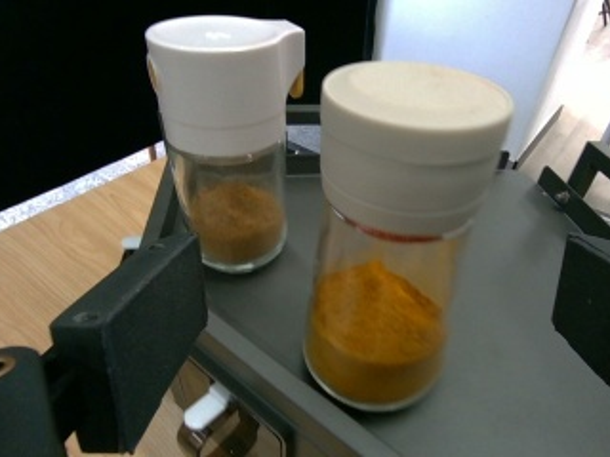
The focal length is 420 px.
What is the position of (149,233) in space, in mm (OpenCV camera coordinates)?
(-90, 3, 251)

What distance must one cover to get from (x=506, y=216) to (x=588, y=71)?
118.10 inches

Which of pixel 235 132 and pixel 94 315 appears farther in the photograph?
pixel 235 132

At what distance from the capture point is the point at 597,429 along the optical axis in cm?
17.6

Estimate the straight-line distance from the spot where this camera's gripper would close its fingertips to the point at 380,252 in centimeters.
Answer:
2.0

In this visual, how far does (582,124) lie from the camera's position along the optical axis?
1.995m

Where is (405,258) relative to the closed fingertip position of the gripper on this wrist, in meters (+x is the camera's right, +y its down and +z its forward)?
(0.013, 0.003, 0.019)

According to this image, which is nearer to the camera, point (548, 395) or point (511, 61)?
point (548, 395)

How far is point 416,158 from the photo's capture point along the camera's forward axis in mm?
105

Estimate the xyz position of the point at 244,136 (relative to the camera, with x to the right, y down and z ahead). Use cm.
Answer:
(-2.7, -4.2, 19.1)

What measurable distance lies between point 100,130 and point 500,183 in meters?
1.244

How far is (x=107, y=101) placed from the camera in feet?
4.111

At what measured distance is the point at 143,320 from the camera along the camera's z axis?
0.247 ft

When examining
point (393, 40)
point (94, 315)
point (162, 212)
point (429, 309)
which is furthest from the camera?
point (393, 40)

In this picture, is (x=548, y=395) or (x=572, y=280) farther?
(x=548, y=395)

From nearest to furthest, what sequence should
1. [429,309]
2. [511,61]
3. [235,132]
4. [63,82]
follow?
[429,309]
[235,132]
[63,82]
[511,61]

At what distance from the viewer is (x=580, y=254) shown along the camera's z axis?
0.274ft

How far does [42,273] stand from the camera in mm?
428

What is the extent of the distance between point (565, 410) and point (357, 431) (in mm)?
105

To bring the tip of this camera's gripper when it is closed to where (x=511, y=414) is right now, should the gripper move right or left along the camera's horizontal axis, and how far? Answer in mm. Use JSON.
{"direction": "right", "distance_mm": 76}

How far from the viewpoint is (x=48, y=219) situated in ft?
1.608

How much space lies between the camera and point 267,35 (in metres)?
0.187

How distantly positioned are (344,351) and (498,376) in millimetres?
91

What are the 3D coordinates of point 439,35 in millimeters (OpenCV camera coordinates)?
(514, -740, 1536)

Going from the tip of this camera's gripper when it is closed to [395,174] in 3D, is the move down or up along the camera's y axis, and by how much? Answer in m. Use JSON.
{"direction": "up", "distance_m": 0.021}

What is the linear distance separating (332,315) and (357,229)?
45mm

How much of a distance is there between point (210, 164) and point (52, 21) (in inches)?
44.87
